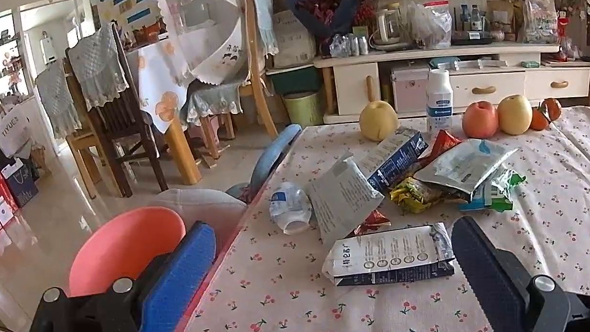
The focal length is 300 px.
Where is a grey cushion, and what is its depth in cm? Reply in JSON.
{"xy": [202, 205], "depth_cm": 47.9}
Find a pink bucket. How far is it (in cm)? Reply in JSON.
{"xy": [127, 248], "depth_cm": 37.4}
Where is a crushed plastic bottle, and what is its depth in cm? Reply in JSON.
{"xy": [290, 205], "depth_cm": 41.8}
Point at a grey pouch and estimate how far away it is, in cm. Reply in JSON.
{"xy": [343, 195], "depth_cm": 39.0}
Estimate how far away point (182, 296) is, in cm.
7.4
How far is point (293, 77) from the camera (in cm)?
170.2
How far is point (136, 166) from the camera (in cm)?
182.0
